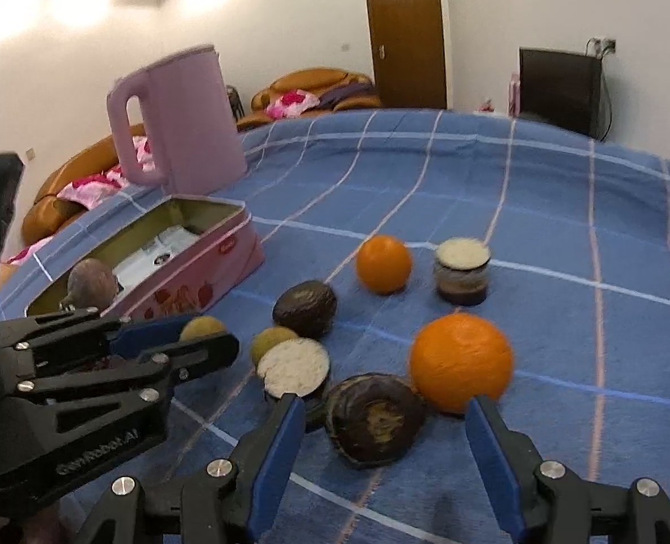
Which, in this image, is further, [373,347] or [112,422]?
[373,347]

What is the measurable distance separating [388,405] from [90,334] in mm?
152

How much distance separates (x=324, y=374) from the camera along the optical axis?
0.141 meters

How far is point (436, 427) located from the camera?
0.137 metres

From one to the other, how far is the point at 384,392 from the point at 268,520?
69mm

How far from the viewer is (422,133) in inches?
14.55

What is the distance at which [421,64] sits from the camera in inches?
143.60

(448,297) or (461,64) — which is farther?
(461,64)

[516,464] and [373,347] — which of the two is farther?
[373,347]

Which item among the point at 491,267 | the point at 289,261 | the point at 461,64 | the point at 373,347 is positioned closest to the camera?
the point at 373,347

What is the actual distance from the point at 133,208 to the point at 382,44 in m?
4.140

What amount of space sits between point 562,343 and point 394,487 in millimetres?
120

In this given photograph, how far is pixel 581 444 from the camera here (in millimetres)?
108

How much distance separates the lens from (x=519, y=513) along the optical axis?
5.0 centimetres

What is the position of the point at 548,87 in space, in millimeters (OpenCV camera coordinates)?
(1050, -1010, 1359)

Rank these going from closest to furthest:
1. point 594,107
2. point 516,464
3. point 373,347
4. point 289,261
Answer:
1. point 516,464
2. point 373,347
3. point 289,261
4. point 594,107

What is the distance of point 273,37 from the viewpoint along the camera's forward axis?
349.0 cm

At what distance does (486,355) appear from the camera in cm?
12.8

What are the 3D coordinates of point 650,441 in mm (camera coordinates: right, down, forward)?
(143, 75, 93)

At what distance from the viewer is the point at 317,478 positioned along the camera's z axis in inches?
5.01

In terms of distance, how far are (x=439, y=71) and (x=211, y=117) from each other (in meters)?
4.233

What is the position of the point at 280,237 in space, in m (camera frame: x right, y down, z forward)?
(-0.048, -0.031, 0.306)

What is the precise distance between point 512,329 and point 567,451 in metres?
0.079
